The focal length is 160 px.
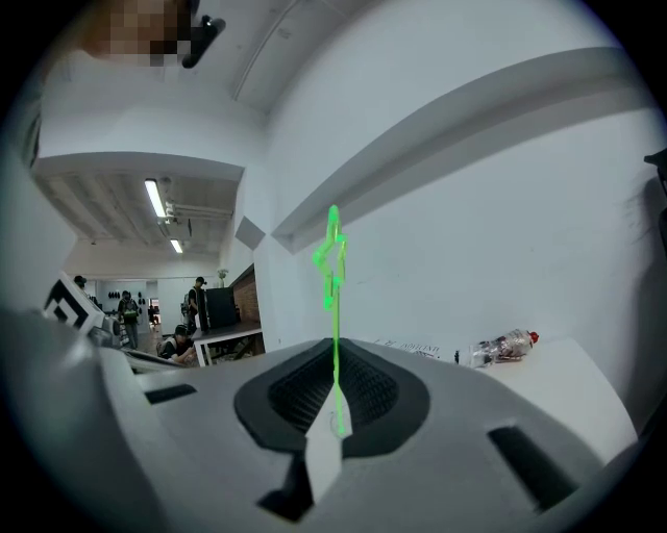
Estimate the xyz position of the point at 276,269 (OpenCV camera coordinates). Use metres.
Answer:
(-0.399, 0.042, 1.049)

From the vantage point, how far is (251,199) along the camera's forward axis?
1.035 metres

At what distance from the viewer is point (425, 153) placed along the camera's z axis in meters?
0.451

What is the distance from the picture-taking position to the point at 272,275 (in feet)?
3.345

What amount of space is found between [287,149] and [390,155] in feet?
2.467

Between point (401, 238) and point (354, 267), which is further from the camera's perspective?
point (354, 267)

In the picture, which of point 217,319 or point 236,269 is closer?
point 217,319

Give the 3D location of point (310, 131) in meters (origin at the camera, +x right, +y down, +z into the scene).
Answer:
(-0.132, -0.715, 0.702)

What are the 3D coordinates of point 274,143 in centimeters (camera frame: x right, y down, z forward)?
(-50.4, -101.3, 108.8)

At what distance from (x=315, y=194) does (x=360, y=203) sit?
0.215 meters

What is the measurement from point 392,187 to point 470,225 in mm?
317

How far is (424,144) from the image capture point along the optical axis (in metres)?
0.446

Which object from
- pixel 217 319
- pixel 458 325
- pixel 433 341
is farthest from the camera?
pixel 217 319

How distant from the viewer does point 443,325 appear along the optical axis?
435 mm

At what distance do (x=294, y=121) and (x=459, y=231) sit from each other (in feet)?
3.893

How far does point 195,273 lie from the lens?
186.46 inches

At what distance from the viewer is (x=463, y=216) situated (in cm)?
38.9

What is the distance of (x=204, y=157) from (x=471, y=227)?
5.540ft

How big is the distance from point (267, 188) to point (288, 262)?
624 millimetres

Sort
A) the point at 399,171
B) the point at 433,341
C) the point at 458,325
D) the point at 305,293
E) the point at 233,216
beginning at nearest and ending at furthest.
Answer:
1. the point at 458,325
2. the point at 433,341
3. the point at 399,171
4. the point at 305,293
5. the point at 233,216

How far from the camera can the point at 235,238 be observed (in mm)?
2510

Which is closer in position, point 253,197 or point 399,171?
point 399,171

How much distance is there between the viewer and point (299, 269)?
1.079 meters
